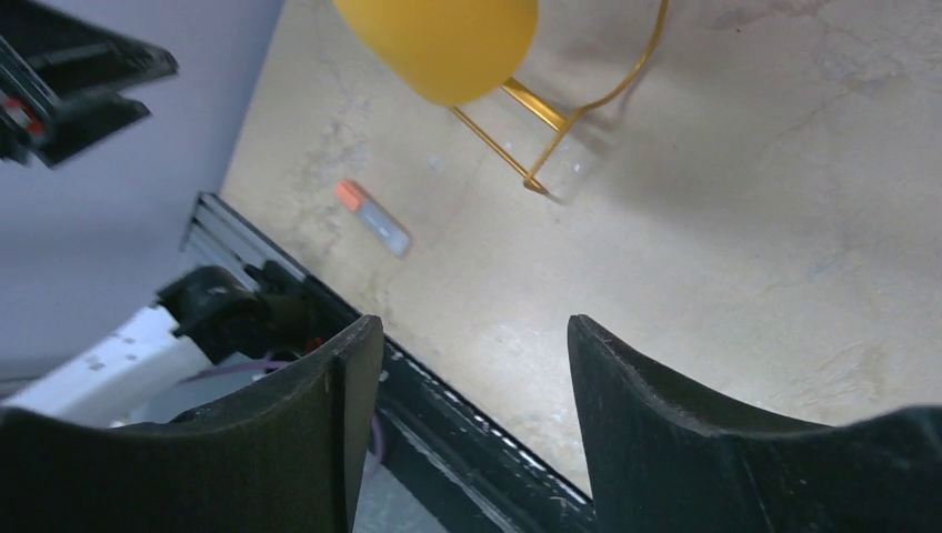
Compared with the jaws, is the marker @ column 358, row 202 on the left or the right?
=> Left.
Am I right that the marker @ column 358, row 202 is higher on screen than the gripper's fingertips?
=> Yes.
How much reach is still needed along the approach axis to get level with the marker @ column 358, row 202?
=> Approx. 299 mm.
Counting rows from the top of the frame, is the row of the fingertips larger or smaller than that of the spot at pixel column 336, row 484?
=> Smaller.
